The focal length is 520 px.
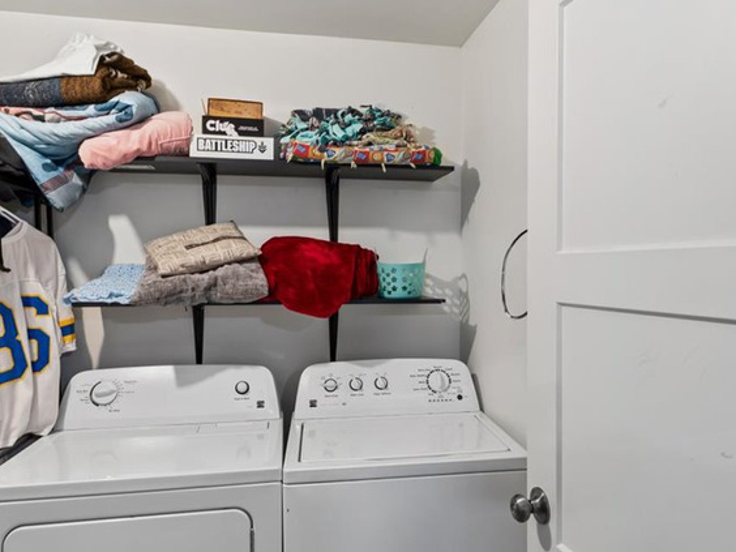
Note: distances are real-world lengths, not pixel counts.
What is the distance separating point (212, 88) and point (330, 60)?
473mm

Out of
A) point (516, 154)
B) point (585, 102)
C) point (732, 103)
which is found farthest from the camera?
point (516, 154)

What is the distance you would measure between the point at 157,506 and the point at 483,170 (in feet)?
4.96

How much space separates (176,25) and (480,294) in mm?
1532

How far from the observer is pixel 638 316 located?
78cm

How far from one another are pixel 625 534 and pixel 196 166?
167 cm

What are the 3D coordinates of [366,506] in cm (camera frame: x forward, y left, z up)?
(135, 0, -62)

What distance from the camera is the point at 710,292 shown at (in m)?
0.65

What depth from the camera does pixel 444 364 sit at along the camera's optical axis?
1949mm

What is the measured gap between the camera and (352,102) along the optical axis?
84.3 inches

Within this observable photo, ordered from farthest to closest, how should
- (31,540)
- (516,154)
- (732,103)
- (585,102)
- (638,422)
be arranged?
(516,154) → (31,540) → (585,102) → (638,422) → (732,103)

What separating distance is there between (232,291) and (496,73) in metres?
1.17

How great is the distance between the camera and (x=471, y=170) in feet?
6.81

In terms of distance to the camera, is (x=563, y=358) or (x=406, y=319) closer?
(x=563, y=358)

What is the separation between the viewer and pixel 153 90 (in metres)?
2.04

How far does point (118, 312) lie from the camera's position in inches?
78.9

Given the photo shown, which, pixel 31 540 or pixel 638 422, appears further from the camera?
pixel 31 540

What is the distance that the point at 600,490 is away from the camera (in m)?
0.86

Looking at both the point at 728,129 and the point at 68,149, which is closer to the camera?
the point at 728,129

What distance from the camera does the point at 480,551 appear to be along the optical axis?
139 centimetres

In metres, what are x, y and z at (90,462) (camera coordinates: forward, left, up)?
(1.44, 0.75, -0.51)

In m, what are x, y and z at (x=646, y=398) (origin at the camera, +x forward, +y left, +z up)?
(0.76, -0.43, -0.19)

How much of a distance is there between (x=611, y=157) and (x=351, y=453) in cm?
104
